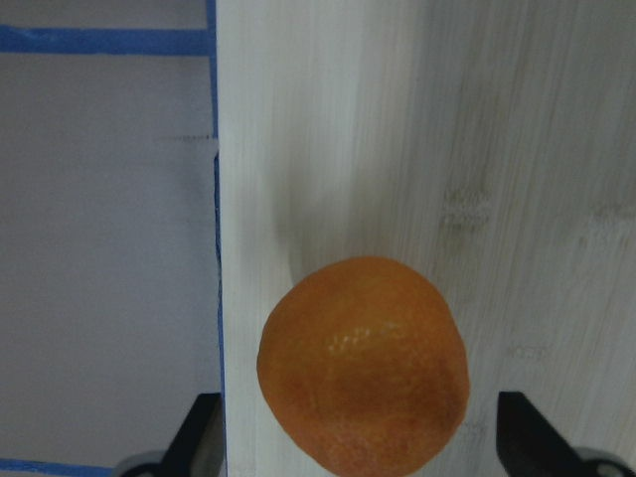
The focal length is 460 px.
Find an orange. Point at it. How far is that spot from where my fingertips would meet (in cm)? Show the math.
Where the fingertips would meet: at (356, 405), depth: about 16.0 cm
Orange: at (363, 370), depth: about 14.0 cm
Ahead = object depth - fingertip depth = 14.0 - 16.0 = -2.0 cm
Right of the fingertips: about 0.1 cm
Down from the fingertips: about -1.8 cm
Total distance = sqrt(ahead^2 + right^2 + down^2) = sqrt((-2.0)^2 + 0.1^2 + (-1.8)^2) = 2.7 cm
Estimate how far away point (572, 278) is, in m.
0.19
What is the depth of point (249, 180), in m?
0.18
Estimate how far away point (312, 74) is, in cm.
16.8
